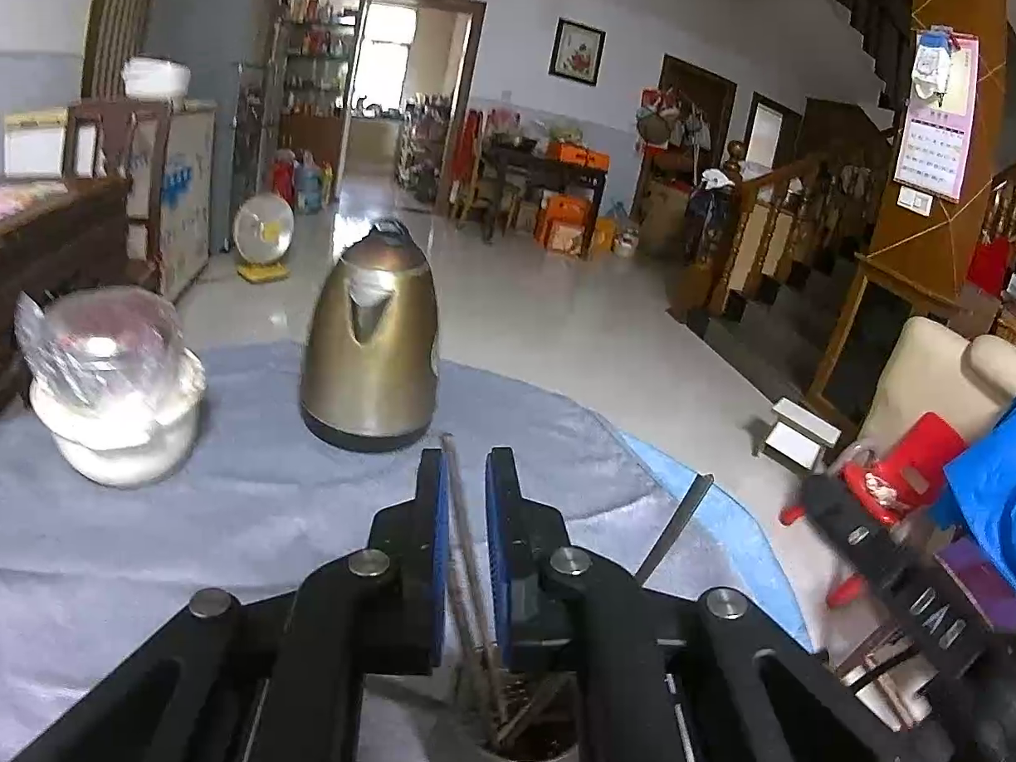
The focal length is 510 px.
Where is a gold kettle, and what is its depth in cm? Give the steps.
Location: (371, 349)
Edges: (366, 451), (373, 225)
Size in the image = sqrt((373 - 366)^2 + (451 - 225)^2) = 226 px
Actual size: about 23.7 cm
Depth = focal length * actual size / size in the image = 510 * 23.7 / 226 = 53.5 cm
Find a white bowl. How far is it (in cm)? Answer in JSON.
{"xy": [145, 461], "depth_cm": 39.1}
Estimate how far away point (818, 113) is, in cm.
421.4
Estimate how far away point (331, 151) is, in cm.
424.4
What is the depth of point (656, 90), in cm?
429.9
